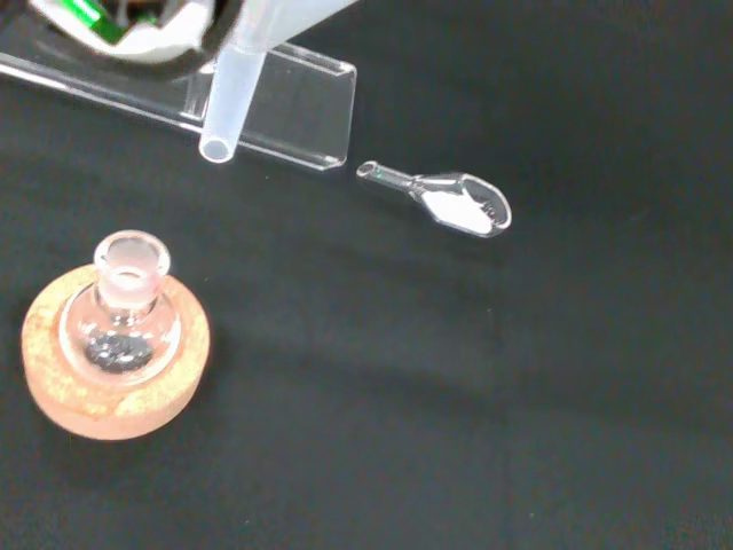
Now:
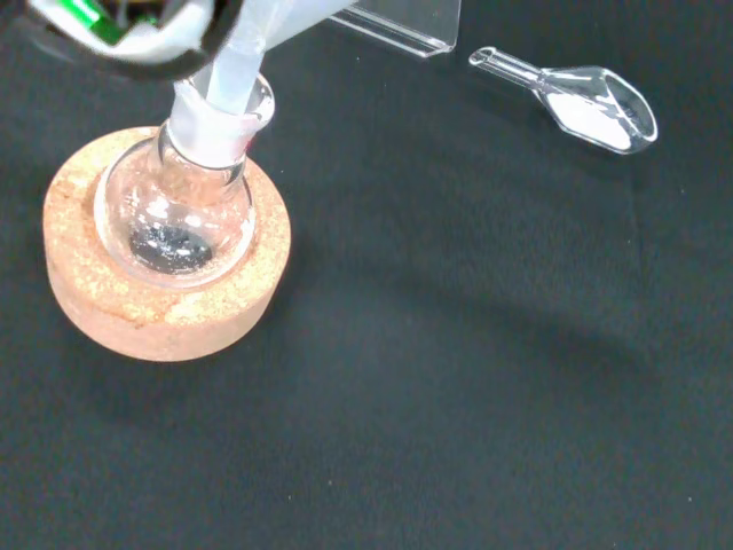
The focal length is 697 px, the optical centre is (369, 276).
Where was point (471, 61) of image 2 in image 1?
[358, 173]
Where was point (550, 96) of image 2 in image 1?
[425, 195]
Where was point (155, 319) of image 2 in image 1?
[107, 413]
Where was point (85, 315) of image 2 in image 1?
[57, 412]
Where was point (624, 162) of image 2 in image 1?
[487, 243]
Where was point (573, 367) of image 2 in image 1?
[440, 416]
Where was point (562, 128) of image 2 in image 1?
[436, 221]
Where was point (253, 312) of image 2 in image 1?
[182, 399]
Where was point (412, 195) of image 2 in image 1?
[312, 287]
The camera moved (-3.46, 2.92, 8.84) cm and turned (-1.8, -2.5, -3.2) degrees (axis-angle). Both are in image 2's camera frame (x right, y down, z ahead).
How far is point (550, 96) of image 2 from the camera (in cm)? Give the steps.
Match in image 1: (425, 195)
Lens distortion: small
With the camera's turn undone = (425, 195) rotated by (1.8, 2.5, 3.2) degrees = (461, 176)
Parallax in x = 461 − 550 = -89 px
Pixels from centre = 461 − 369 = 92 px
Depth = (focal length × move right − pixels from centre × move ahead) / parallax = (697 × (-3.46) − 92 × 8.84) / (-89) = (-2411.62 − 813.28) / (-89) = -3224.9 / (-89) = 36.2 cm
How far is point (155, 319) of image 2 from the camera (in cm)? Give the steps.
Match in image 1: (107, 413)
Lens distortion: small
With the camera's turn undone = (107, 413) rotated by (1.8, 2.5, 3.2) degrees = (136, 375)
Parallax in y = 375 − 319 = 56 px
Pixels from centre = 375 − 276 = 99 px
Depth = (focal length × move down − pixels from centre × move ahead) / parallax = (697 × 2.92 − 99 × 8.84) / 56 = (2035.24 − 875.16) / 56 = 1160.08 / 56 = 20.7 cm
